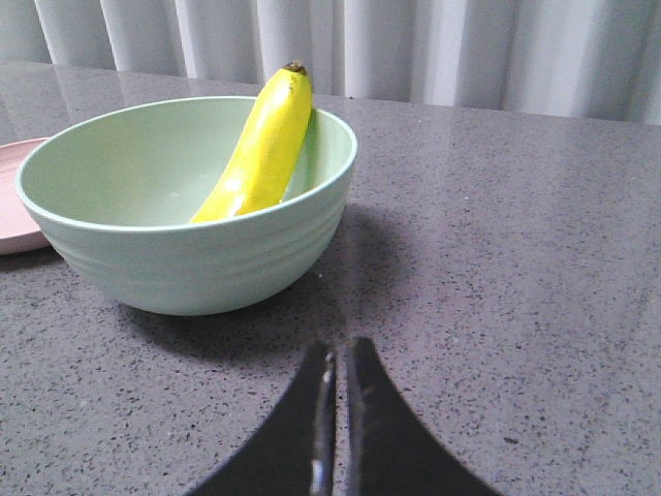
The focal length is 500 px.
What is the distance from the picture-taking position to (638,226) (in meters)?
0.402

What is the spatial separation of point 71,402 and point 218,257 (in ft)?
0.364

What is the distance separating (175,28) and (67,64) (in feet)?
0.781

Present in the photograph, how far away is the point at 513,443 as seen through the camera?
23.9 centimetres

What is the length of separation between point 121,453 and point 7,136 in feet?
1.647

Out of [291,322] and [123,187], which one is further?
[123,187]

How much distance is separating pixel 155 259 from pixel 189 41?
634 mm

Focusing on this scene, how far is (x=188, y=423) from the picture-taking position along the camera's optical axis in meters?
0.250

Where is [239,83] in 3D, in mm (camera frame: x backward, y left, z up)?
(-771, 145, 234)

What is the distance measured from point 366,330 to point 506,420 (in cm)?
9.2

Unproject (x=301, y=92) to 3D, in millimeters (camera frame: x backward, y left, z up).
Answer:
(-346, 23, 99)

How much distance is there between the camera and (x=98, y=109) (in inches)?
26.48

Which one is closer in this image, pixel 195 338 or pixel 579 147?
pixel 195 338

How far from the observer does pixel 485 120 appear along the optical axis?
0.617m

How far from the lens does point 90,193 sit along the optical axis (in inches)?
13.60

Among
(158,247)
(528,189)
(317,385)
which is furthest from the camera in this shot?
(528,189)

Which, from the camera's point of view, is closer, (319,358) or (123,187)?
(319,358)

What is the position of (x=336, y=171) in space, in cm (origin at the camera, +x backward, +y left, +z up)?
(-33.7, -0.1, 4.4)

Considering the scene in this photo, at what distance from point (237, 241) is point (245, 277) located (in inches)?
1.08

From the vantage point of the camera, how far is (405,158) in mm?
523

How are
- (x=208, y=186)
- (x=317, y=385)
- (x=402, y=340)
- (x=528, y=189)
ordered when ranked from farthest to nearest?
1. (x=528, y=189)
2. (x=208, y=186)
3. (x=402, y=340)
4. (x=317, y=385)

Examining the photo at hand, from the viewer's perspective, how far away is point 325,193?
0.857ft

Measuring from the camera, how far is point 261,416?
25.3 centimetres
